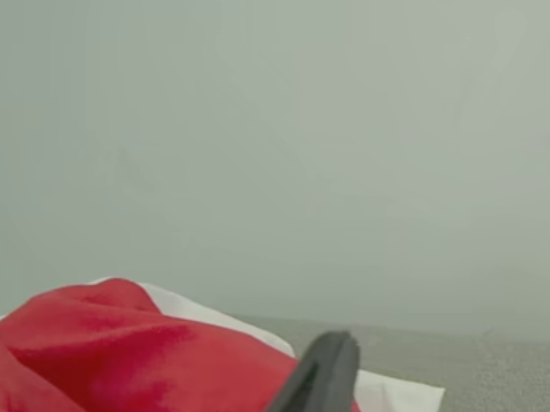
Question: Find out if point 525,360 is farther than 90 cm from the camera
Return JSON.
Answer: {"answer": false}

Question: Find the depth of point 26,100. Report lengths in centimetres. Return JSON.
Answer: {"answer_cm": 68.5}

Question: From this vantage point, how far off is point 162,363? Report lengths in centimetres. Return JSON.
Answer: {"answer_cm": 24.5}

Question: I'd like the distance from the camera to point 52,15. Report lengths in centimetres. Return JSON.
Answer: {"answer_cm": 65.2}

Question: What depth does the camera see point 63,18 at? Report lengths in centimetres. Return JSON.
Answer: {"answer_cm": 65.1}

Question: Please tell me the depth of point 206,170 as seen from the camera. Report lengths in centimetres. Return JSON.
Answer: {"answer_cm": 67.0}

Question: What's the distance from my viewpoint to point 325,87? Report lengths in centimetres. Return JSON.
Answer: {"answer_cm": 61.9}

